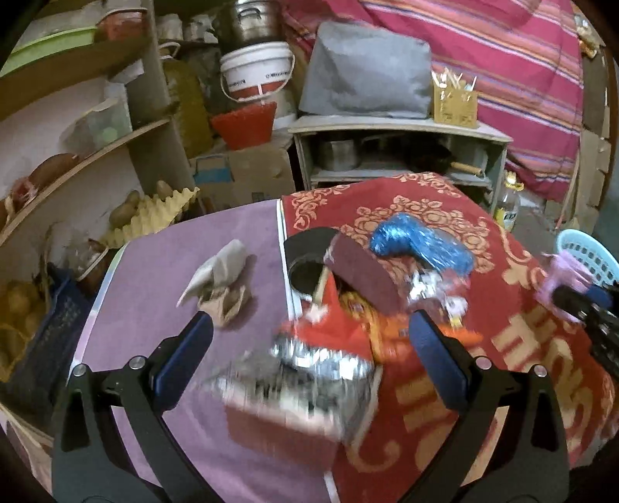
### The maroon box at <364, 270> vs the foil bag at <310, 372>, which is nearer the lens?
the foil bag

### If I'm looking through this camera, how far away is the red wrapper at <337, 329>? Roughly is fine.
about 6 in

### What is the distance between the camera and the purple cloth at <163, 278>? Roughly is fine.
about 12 in

### Given point <282, 294> and point <453, 303>, return the one farther from the camera.
point <282, 294>

### Tell me how much more distant point <265, 279> is than the paper wad at <221, 278>. Roughly is fine.
about 2 in

### What's the as-the-crow-flies distance from point <222, 64> to the red wrapper at <337, 329>? Roughly is fine.
about 40 in

### Compute the depth of point <131, 312> in camera coordinates. Roughly is fine.
about 11 in

### What's the depth of point <222, 64> in this frame? Roughly is fine.
about 27 in

